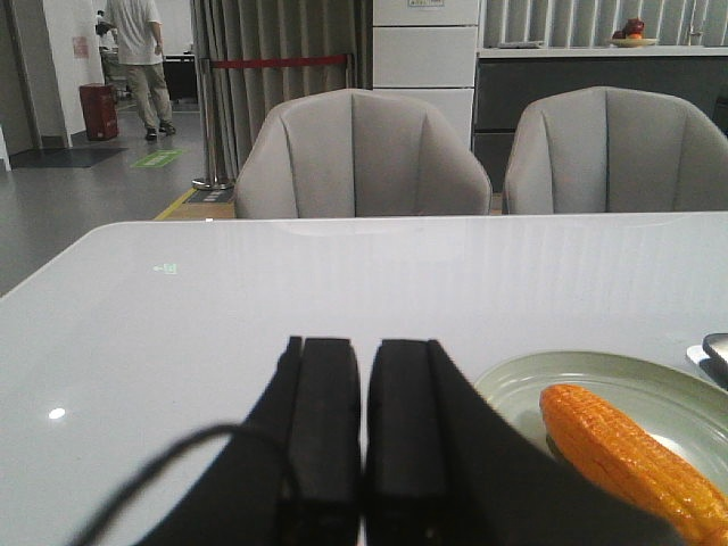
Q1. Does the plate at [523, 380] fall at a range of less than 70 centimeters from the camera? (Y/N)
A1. Y.

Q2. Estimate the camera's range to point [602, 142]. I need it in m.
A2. 1.177

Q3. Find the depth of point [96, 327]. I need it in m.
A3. 0.557

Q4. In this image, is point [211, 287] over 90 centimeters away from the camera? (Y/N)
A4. N.

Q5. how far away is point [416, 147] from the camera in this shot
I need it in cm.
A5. 112.5

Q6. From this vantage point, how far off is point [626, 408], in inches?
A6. 16.0

